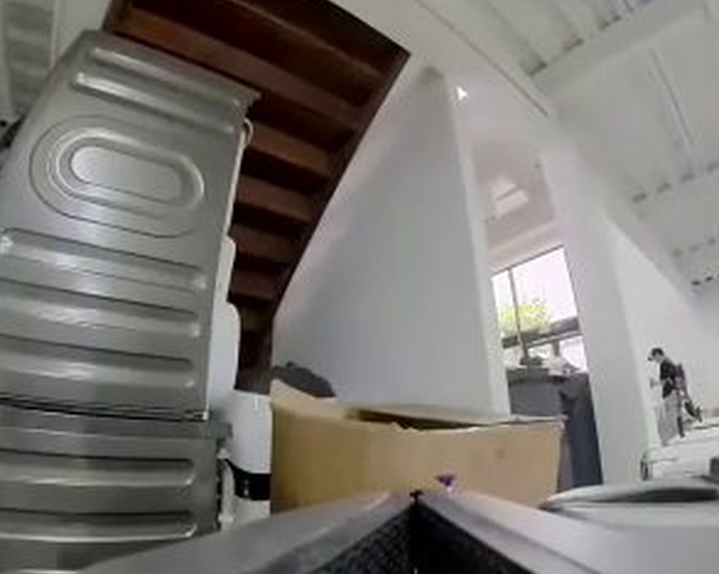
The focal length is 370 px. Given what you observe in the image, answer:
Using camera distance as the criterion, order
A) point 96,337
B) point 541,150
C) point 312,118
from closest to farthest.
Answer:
point 96,337, point 312,118, point 541,150

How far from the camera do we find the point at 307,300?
7.192 ft

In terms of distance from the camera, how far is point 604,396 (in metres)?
1.430

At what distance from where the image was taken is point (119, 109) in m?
0.725

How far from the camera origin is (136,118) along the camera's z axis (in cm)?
74.5

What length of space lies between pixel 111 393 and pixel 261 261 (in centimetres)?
161.9

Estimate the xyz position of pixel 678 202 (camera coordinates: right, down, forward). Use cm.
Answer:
(281.8, -80.1, 256.6)

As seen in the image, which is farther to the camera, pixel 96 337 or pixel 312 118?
pixel 312 118

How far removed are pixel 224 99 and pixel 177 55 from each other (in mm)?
790

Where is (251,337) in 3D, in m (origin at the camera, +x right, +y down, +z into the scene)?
(-0.739, 0.339, 2.498)

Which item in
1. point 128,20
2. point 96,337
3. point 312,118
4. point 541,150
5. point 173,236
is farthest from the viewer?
point 541,150

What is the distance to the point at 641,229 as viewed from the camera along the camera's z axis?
2997 mm

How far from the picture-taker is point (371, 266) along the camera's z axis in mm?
1747

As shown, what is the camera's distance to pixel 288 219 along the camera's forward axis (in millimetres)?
2042

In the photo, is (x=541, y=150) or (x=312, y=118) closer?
(x=312, y=118)

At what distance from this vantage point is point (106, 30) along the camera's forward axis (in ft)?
3.851

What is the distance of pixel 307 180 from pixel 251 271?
665mm

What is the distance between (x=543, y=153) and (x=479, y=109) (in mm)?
515

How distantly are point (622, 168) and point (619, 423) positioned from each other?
2181 millimetres

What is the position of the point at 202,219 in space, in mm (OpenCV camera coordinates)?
(-341, -146, 782)

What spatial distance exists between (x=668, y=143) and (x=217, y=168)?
3046 mm

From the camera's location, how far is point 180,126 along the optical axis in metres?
0.806
